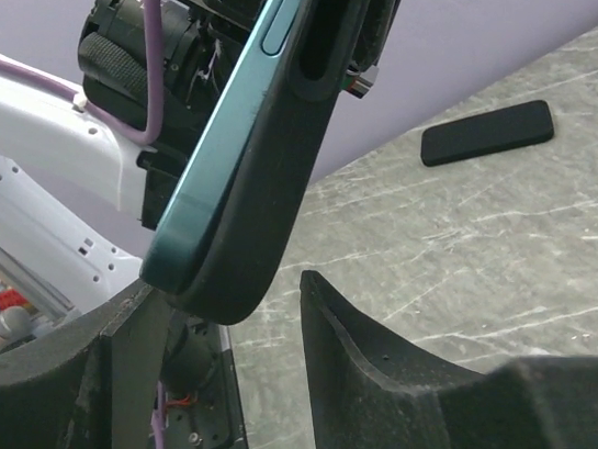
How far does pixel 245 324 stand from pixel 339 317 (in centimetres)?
48.3

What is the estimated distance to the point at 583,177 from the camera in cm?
51.7

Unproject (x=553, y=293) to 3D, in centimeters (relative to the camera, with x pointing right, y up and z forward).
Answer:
(21.9, -6.0, 43.6)

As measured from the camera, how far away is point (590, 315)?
0.408 metres

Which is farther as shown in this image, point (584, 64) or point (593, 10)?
point (593, 10)

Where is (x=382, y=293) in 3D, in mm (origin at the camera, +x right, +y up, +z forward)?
(86, -73, 517)

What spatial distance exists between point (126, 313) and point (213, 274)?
0.124ft

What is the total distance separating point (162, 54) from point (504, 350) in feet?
1.174

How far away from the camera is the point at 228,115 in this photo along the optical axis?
0.074 meters

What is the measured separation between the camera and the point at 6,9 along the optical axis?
0.534 m

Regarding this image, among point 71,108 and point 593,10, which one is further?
point 593,10

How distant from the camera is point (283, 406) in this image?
1.520ft

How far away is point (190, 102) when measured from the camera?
0.818ft

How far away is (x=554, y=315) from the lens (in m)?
0.421

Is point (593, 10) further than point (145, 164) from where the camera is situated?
Yes

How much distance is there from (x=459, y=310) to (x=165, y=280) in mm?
429

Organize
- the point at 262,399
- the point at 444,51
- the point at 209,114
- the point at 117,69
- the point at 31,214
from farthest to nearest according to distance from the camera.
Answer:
the point at 444,51 → the point at 262,399 → the point at 31,214 → the point at 209,114 → the point at 117,69

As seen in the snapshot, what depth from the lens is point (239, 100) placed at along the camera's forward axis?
0.245 ft

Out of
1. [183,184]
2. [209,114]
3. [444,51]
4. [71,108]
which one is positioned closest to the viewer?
[183,184]

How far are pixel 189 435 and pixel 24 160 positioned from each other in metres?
0.317

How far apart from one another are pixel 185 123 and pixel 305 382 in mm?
311

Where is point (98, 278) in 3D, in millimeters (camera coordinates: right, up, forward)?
(-177, -47, 404)

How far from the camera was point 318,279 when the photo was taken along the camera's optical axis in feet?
0.436
